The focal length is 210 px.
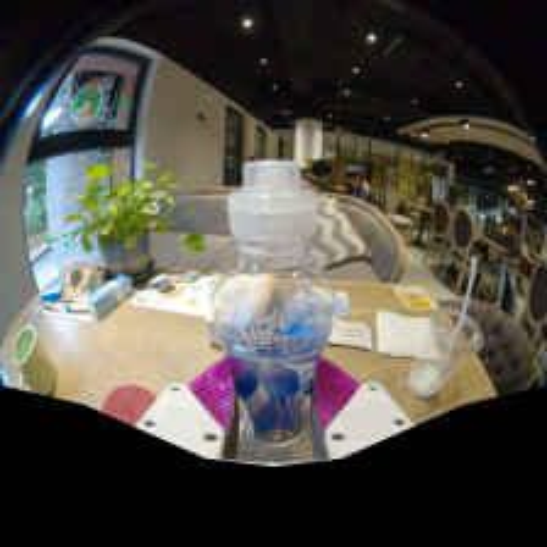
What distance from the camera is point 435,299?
1.779 m

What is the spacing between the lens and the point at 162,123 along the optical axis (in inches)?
57.75

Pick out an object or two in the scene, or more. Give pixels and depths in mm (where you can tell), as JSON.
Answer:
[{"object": "clear plastic water bottle", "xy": [274, 306]}, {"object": "wooden table", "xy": [98, 355]}, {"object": "blue label band", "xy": [272, 372]}, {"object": "straw", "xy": [460, 328]}, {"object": "pink dish", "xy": [128, 401], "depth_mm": 177}, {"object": "potted plant", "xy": [115, 220], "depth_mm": 339}]

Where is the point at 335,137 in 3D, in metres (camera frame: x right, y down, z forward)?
(1.746, -3.852, 5.049)

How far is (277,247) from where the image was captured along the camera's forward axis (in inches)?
3.17

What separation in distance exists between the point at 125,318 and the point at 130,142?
182.3 centimetres

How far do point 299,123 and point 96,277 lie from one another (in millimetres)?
5402

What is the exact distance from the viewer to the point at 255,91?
10.038ft

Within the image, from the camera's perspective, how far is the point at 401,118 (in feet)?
11.108

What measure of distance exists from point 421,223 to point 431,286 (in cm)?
239.4

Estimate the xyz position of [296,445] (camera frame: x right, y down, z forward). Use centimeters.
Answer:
(2.3, 18.0, 16.4)

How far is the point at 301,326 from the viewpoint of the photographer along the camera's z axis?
0.082 metres

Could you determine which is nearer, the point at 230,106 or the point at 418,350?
the point at 418,350

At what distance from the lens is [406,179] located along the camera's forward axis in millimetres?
5099

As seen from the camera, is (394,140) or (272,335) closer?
(272,335)

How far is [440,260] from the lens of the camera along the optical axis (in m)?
2.412

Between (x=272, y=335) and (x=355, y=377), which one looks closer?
(x=272, y=335)

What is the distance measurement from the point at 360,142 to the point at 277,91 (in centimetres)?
302.7
